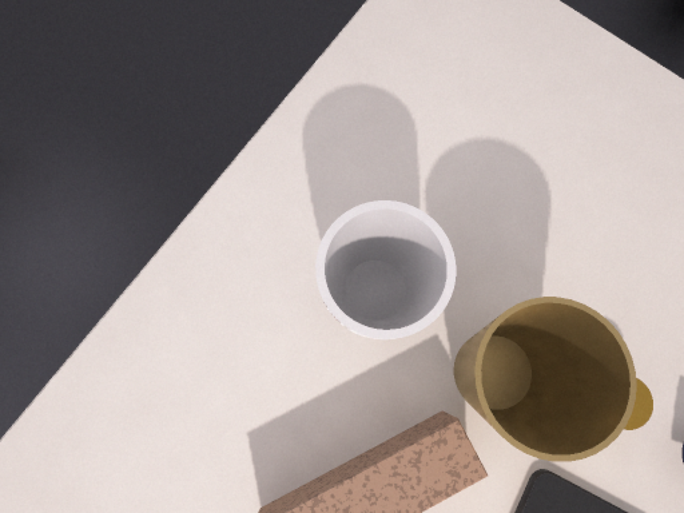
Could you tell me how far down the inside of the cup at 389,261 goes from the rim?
about 0.090 m
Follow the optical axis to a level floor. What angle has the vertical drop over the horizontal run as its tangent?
about 79 deg
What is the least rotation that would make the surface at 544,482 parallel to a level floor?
about 2 deg
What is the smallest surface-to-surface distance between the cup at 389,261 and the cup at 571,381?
about 0.023 m
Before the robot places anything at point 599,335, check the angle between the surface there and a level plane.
about 84 deg
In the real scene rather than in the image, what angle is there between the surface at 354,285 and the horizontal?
about 1 deg
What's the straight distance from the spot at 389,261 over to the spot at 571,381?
about 0.135 m
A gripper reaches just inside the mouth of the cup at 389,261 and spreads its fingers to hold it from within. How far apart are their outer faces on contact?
about 0.064 m
